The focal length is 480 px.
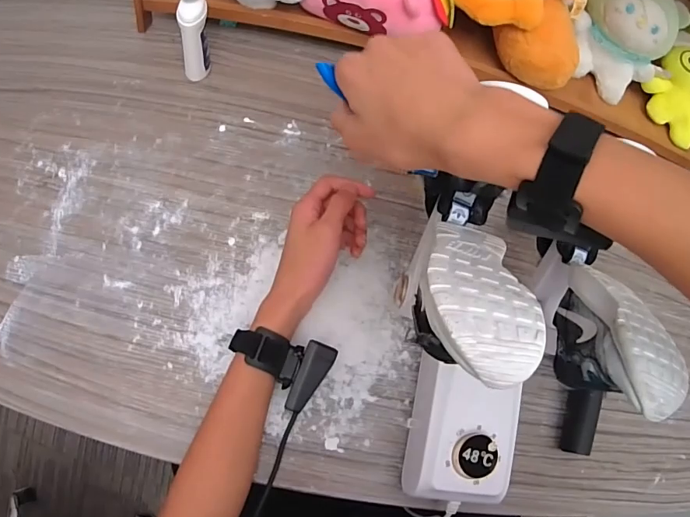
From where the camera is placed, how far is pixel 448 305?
0.869 feet

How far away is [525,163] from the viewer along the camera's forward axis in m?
0.223

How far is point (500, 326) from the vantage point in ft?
0.848

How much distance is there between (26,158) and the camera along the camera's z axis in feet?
1.662

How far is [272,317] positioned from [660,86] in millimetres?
702

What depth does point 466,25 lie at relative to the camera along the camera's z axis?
61.9cm

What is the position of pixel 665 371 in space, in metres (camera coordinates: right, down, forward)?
(0.219, 0.075, 0.267)

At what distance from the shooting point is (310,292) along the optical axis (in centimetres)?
43.2

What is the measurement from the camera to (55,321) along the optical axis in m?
0.447

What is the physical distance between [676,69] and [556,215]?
647mm

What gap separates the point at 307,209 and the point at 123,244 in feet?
0.692

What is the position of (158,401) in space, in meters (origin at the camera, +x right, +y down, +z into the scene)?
(-0.188, 0.141, 0.438)

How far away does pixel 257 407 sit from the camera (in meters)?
0.407

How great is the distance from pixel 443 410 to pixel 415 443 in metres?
0.069

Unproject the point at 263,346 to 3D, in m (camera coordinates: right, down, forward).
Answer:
(-0.071, 0.077, 0.410)

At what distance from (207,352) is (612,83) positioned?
68.5cm

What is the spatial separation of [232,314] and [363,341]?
139 millimetres

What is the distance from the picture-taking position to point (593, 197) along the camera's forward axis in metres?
0.208
